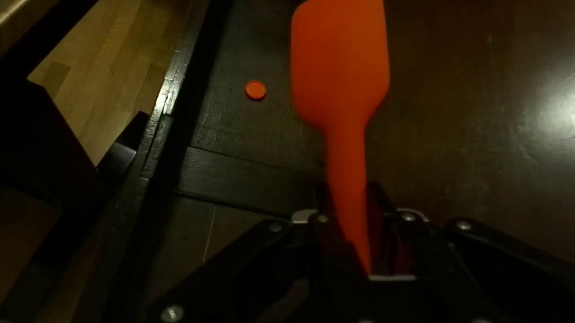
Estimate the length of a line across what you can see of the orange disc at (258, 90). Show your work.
Actual span ≈ 3.4 cm
Edge pixels: (244, 90), (266, 90)
Span in pixels = 266 - 244 = 22 px
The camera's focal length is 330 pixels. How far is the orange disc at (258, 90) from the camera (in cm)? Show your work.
Depth = focal length · actual span / span in pixels = 330 · 3.4 / 22 = 51.0 cm
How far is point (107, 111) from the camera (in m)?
1.201
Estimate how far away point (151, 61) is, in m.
1.330
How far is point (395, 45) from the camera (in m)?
0.391
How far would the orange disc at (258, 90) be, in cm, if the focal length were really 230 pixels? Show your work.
Depth = focal length · actual span / span in pixels = 230 · 3.4 / 22 = 35.5 cm
